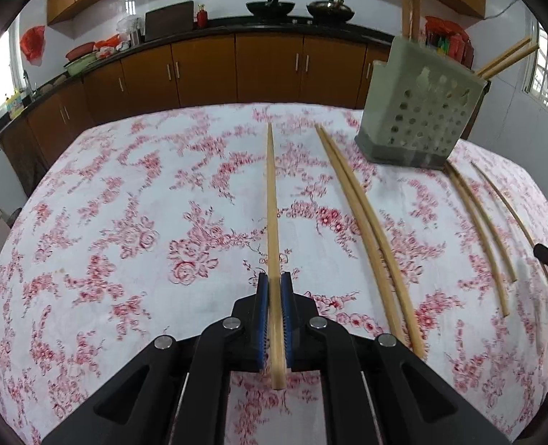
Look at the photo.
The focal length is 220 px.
**Question:** Need the closer of point <400, 283> and the green perforated utensil holder seen at <418, 111> to the camera.
**Answer:** The nearer one is point <400, 283>.

**Question:** How far is point <108, 194> from where the picture was taken? Answer in m.
**Answer:** 0.179 metres, roughly.

**Question:** The bamboo chopstick seen at <271, 206> or point <277, 343>, farther from camera?
**Answer:** The farther one is the bamboo chopstick seen at <271, 206>.

**Question:** is the camera less than 0.1 metres away from point <307, 290>
**Answer:** no

